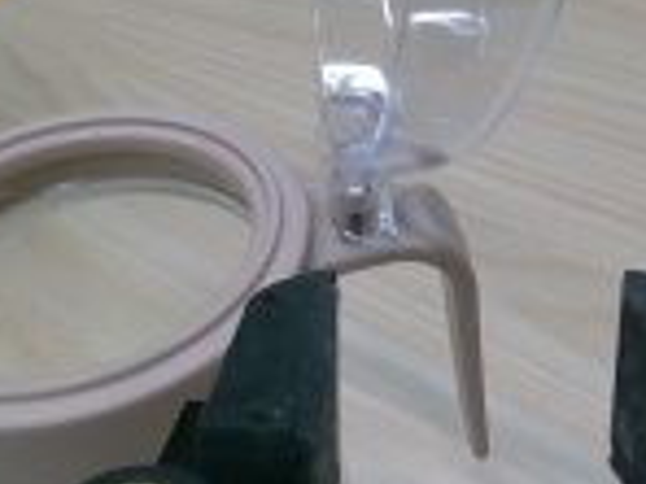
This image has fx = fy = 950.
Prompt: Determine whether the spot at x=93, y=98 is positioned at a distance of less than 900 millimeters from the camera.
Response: yes

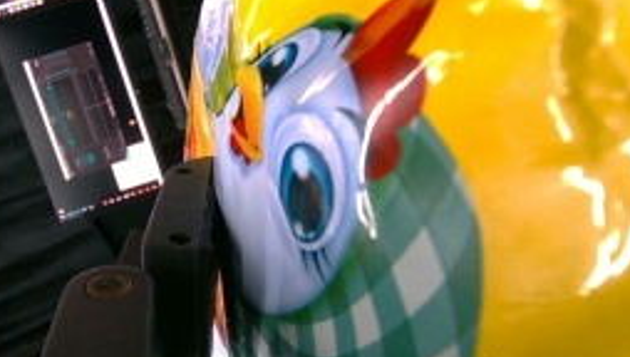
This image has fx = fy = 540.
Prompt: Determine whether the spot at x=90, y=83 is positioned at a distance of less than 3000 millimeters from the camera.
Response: yes

